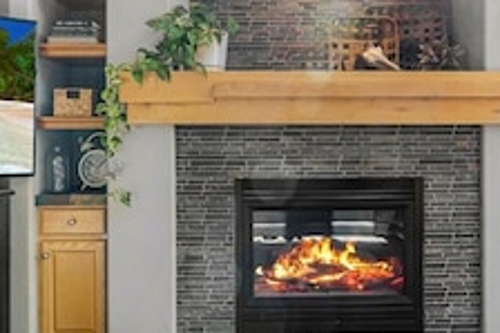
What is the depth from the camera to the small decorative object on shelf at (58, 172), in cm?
390.0
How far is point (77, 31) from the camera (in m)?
3.771
